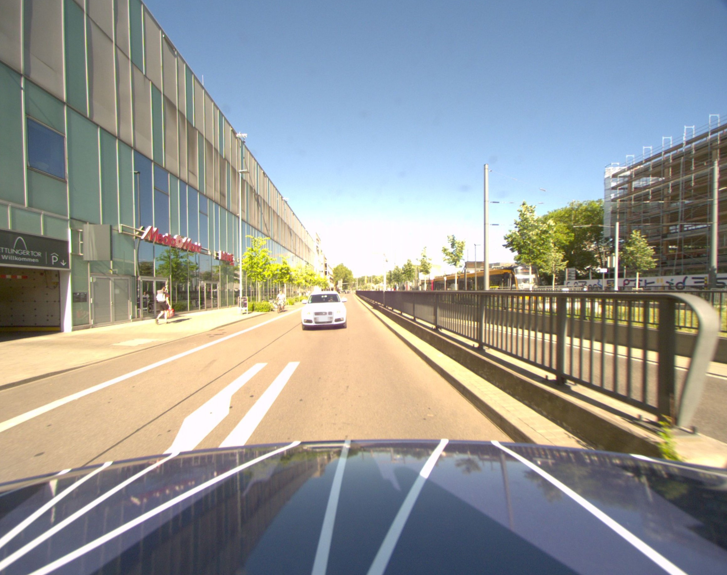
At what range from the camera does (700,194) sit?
46.4 meters

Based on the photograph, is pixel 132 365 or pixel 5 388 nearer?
pixel 5 388

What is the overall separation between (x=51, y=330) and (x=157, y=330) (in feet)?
12.7

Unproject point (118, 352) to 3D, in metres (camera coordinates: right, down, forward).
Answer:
(-7.70, 2.04, 8.53)

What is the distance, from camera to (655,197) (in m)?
47.8

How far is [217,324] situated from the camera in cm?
1491

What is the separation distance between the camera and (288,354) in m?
7.96

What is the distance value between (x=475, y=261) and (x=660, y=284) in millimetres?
29651

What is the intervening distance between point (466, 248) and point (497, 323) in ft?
74.8

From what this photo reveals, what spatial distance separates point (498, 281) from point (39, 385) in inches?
1369

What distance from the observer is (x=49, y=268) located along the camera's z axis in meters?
10.2

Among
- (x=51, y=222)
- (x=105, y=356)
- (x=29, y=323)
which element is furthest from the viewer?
(x=29, y=323)

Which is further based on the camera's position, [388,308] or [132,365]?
[388,308]

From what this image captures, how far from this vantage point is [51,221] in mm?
10376

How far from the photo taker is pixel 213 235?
917 inches

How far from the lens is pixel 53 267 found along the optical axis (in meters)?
10.4

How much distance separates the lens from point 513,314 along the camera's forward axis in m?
3.99

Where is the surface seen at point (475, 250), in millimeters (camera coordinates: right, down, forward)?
(9099, -3008, 24043)

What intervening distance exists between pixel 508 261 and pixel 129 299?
47202 millimetres

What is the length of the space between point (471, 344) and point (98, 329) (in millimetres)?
15518

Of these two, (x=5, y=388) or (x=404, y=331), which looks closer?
(x=5, y=388)

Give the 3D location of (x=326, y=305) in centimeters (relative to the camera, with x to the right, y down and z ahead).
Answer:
(-167, 82, 1262)

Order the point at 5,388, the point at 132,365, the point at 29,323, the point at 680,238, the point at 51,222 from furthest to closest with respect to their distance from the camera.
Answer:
1. the point at 680,238
2. the point at 29,323
3. the point at 51,222
4. the point at 132,365
5. the point at 5,388
